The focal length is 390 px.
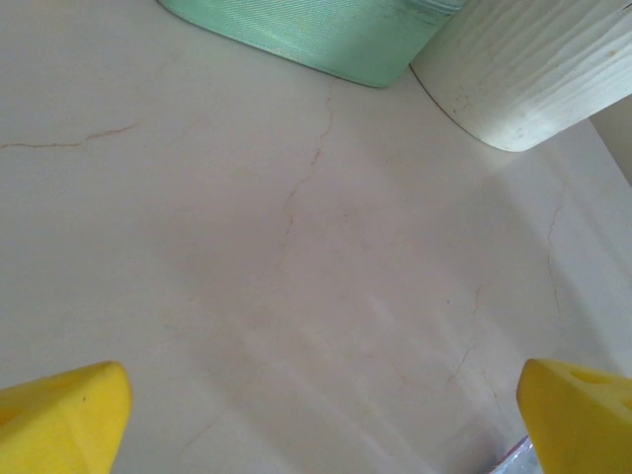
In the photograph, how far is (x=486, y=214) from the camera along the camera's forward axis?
1.153ft

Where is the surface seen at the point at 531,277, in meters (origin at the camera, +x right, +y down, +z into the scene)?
(0.193, 0.037, 0.346)

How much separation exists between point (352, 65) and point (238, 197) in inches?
6.26

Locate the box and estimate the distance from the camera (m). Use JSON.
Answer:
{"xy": [316, 35], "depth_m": 0.285}

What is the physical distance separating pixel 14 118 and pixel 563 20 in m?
0.361

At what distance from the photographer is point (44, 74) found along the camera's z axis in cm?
20.9

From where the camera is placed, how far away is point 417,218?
0.305m

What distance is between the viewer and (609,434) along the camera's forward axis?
2.59 inches

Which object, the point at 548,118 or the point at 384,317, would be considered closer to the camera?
the point at 384,317

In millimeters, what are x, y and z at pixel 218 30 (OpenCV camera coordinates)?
(-70, -147, 275)

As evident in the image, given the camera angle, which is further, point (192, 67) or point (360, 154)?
point (360, 154)

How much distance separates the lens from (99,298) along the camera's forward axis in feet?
0.589

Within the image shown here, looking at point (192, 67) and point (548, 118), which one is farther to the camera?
point (548, 118)

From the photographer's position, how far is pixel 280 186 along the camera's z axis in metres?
0.254

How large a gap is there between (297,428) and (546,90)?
332mm

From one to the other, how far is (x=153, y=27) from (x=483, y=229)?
30.0 centimetres

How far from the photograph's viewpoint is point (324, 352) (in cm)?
22.3

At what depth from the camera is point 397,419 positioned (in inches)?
8.96
